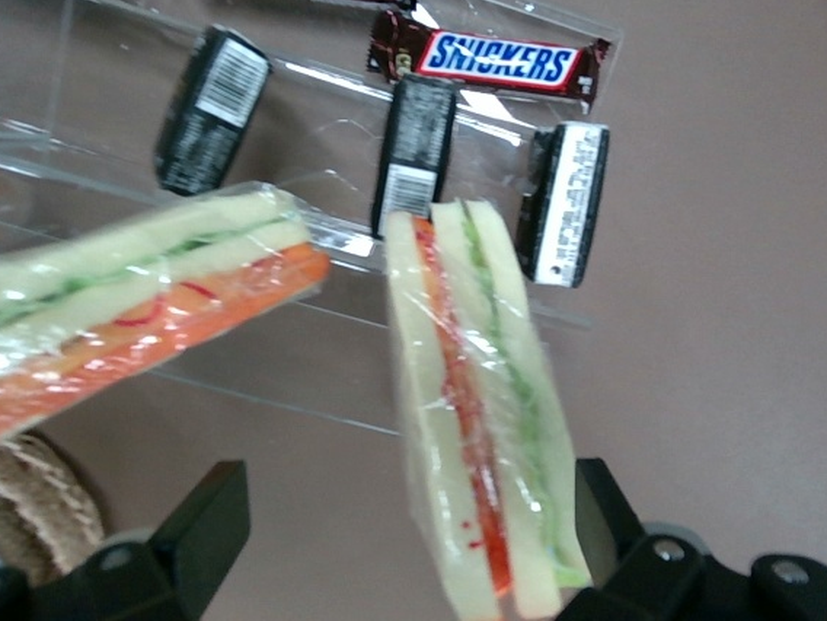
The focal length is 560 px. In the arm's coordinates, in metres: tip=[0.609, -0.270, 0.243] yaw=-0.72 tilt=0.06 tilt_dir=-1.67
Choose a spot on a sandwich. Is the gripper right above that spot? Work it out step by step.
Sandwich: pixel (481, 417)
Spot straight below the gripper: (419, 421)
Offset right in the image ≈ 0.021 m
Offset up in the image ≈ -0.001 m
Image right, in the arm's axes = (cos(yaw), sin(yaw)) = (cos(-0.72), sin(-0.72)) = (0.752, -0.659)
Image up, in the arm's axes = (-sin(yaw), cos(yaw)) = (0.659, 0.752)
Move = offset right × image right + offset up × image up = 0.021 × (0.752, -0.659) + (-0.001) × (0.659, 0.752) = (0.015, -0.015) m
New position = tip + move = (0.609, -0.270) + (0.015, -0.015) = (0.624, -0.285) m
Distance to move = √(0.015² + (-0.015)²) = 0.021 m
Lined up (within 0.02 m)? 0.021 ≥ 0.02, so no
